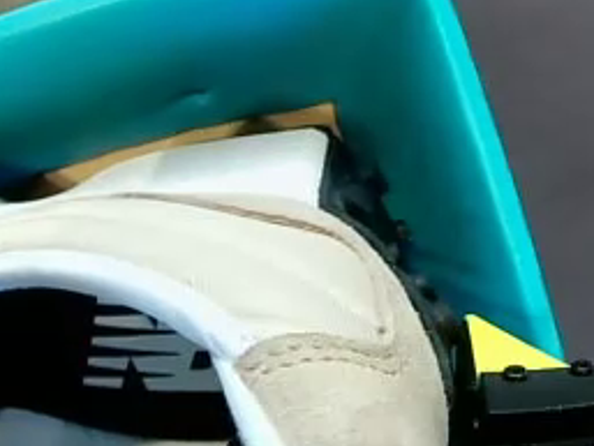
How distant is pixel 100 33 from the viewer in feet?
0.408

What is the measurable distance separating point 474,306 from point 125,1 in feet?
0.491

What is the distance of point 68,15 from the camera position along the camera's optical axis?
0.364 ft

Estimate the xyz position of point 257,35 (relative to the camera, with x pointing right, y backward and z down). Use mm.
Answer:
(-15, -156, -62)

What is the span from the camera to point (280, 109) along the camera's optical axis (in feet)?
0.806

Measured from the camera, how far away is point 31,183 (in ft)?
0.765

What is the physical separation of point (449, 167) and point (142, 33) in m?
0.104

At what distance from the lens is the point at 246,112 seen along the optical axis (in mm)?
236

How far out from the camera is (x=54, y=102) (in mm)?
158

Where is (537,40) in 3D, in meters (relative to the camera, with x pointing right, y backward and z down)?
(0.162, -0.286, -0.124)

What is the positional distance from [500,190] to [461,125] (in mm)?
22

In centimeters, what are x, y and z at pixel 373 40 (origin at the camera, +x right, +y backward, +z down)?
(2.7, -16.9, -6.7)

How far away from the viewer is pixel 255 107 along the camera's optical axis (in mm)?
233

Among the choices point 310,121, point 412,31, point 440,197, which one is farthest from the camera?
point 310,121

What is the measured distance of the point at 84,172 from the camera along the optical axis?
0.237 m

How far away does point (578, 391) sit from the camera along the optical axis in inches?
2.88

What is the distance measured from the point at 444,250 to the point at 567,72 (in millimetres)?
209

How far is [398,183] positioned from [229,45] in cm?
9.0

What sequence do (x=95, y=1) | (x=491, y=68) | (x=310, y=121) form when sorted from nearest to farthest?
1. (x=95, y=1)
2. (x=310, y=121)
3. (x=491, y=68)

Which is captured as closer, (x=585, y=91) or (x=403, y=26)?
(x=403, y=26)

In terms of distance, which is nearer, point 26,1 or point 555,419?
point 555,419

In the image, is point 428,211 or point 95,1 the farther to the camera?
point 428,211

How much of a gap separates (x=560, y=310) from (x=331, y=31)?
0.801 feet
